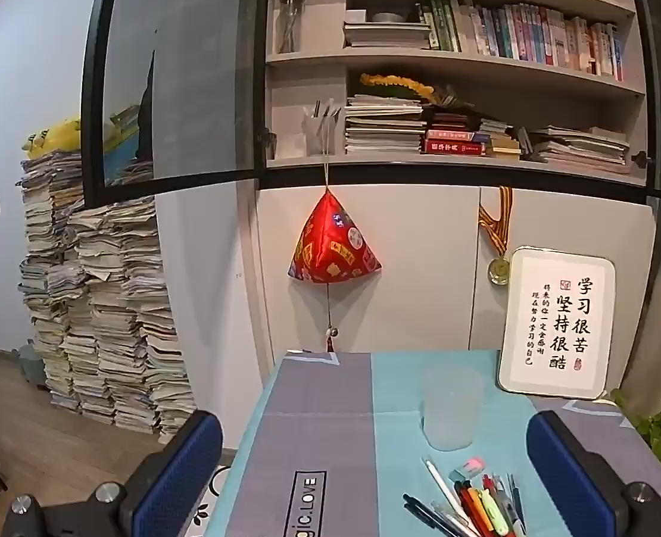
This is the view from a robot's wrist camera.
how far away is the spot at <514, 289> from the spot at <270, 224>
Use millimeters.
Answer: 560 mm
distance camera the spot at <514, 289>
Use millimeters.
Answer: 540 mm
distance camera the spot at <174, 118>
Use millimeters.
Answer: 515 mm
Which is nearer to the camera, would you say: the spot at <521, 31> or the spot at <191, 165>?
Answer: the spot at <191, 165>
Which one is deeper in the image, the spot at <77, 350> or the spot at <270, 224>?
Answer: the spot at <77, 350>
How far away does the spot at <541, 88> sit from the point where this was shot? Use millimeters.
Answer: 855 mm
